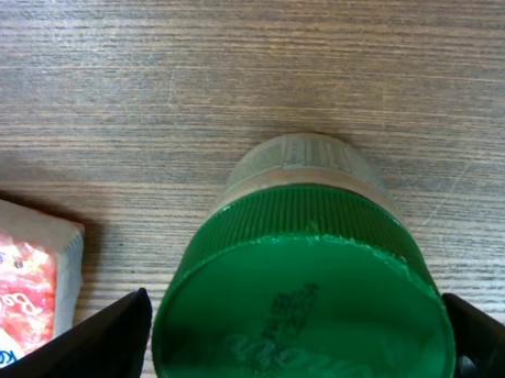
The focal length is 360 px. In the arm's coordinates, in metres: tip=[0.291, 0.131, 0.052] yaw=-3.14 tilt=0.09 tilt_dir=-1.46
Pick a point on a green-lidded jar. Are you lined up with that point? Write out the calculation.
Green-lidded jar: at (302, 299)
Where the gripper would land: (291, 310)
Error right in the picture ≈ 0.003 m
Error up in the picture ≈ 0.018 m
Picture right, in the arm's axes = (cos(yaw), sin(yaw)) = (cos(-3.14), sin(-3.14)) = (-1.000, -0.002)
Picture up, in the arm's axes = (-sin(yaw), cos(yaw)) = (0.002, -1.000)
Move = error right × picture right + error up × picture up = 0.003 × (-1.000, -0.002) + 0.018 × (0.002, -1.000) = (-0.003, -0.018) m
Target = tip + move = (0.291, 0.131) + (-0.003, -0.018) = (0.288, 0.113) m
Length of the move = √((-0.003)² + (-0.018)²) = 0.018 m
Lined up (within 0.02 m)? 0.018 < 0.02, so yes
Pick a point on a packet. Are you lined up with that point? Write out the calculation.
Packet: at (13, 247)
Where the gripper would land: (291, 310)
Error right in the picture ≈ -0.107 m
Error up in the picture ≈ -0.007 m, after correcting for the viewing angle (in raw pixels, the point is above the landing spot)
Picture right, in the arm's axes = (cos(yaw), sin(yaw)) = (cos(-3.14), sin(-3.14)) = (-1.000, -0.002)
Picture up, in the arm's axes = (-sin(yaw), cos(yaw)) = (0.002, -1.000)
Move = error right × picture right + error up × picture up = -0.107 × (-1.000, -0.002) + (-0.007) × (0.002, -1.000) = (0.107, 0.007) m
Target = tip + move = (0.291, 0.131) + (0.107, 0.007) = (0.398, 0.138) m
Length of the move = √(0.107² + 0.007²) = 0.107 m
Lined up (within 0.02 m)? 0.107 ≥ 0.02, so no
